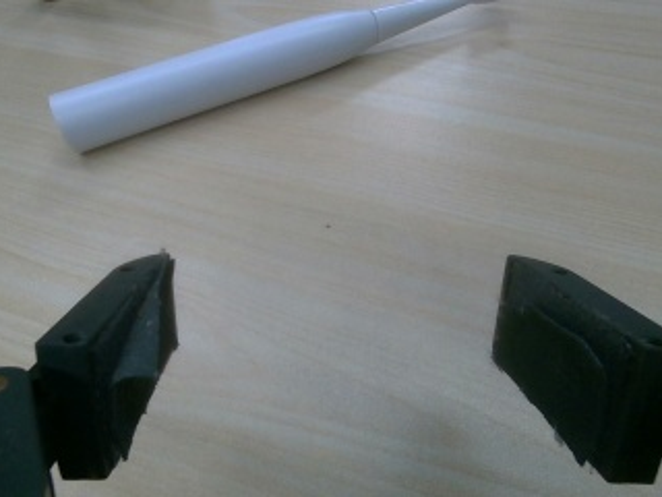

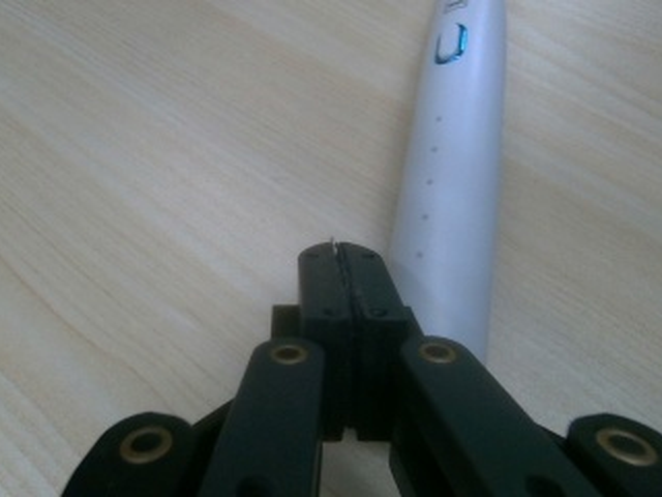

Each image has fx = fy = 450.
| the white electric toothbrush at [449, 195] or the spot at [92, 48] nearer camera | the white electric toothbrush at [449, 195] |
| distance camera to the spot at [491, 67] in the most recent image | 0.142 meters |
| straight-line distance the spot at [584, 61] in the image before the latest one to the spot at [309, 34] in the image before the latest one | 0.133 meters |
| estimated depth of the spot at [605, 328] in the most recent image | 0.128 meters |
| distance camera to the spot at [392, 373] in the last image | 0.076 meters |
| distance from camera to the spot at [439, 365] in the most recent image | 0.069 meters |
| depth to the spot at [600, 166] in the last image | 0.148 meters |
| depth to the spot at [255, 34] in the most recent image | 0.167 meters |
